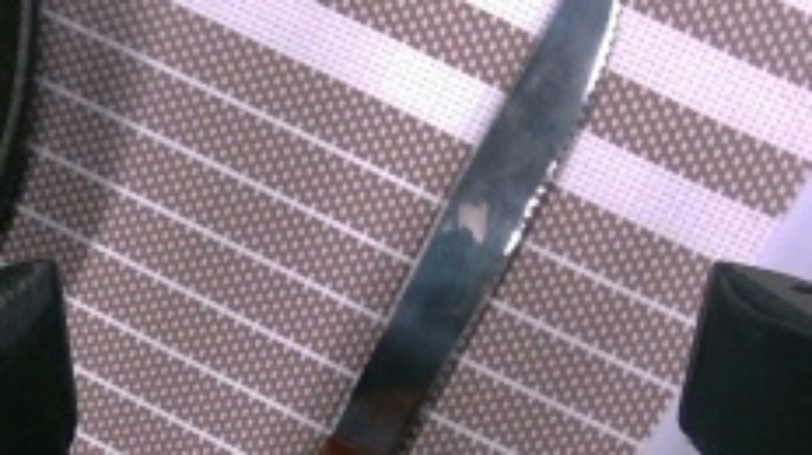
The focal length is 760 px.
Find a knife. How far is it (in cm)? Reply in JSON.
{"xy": [421, 334], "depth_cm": 14.9}
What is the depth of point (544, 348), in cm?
15.0
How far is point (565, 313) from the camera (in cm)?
14.9
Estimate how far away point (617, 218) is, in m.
0.145
